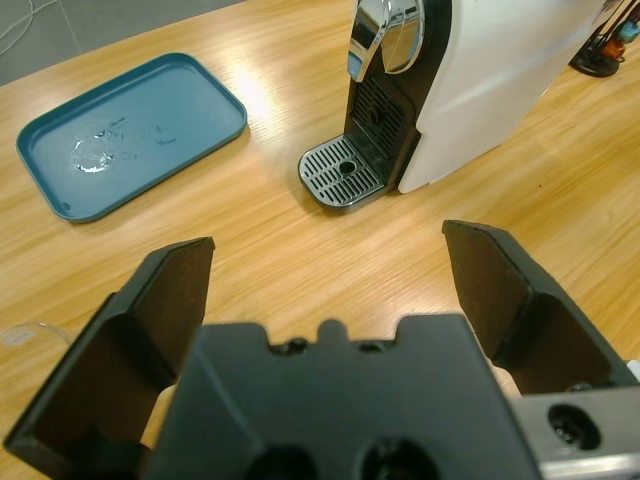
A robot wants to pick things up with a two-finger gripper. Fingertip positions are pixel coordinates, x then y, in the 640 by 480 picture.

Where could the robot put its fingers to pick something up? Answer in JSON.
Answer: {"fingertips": [[110, 76], [127, 96]]}

